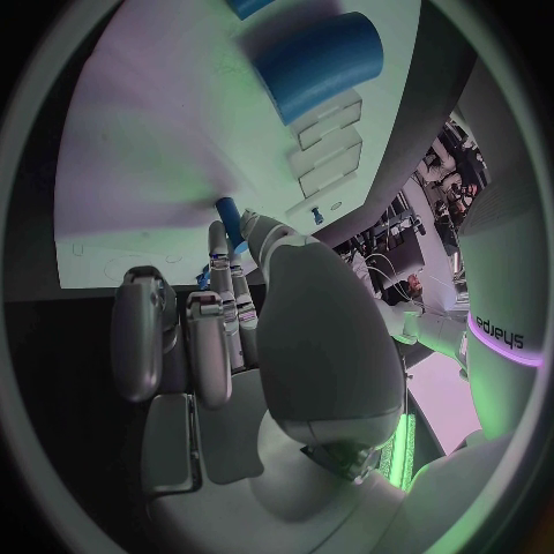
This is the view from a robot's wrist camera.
Q: Which of the peg at (230, 216) or the spot at (150, 172) is the shorter distance from the camera?
A: The spot at (150, 172)
Q: Looking at this photo, would you say pixel (201, 152) is nearer to the camera than pixel (311, 180)? Yes or no?
A: Yes
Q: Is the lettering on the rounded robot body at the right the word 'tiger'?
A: No, it reads 'sherpa'.
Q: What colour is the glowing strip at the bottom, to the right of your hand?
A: The glowing strip is green.
Q: is pixel (375, 128) further away than 2 inches from cam
Yes or no?
A: Yes
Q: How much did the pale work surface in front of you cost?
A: I can't tell its cost from a photo.
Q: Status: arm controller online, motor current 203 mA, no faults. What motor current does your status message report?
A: 203 mA
Q: Compute the depth of pixel (158, 259) in camera coordinates.
A: 7 inches
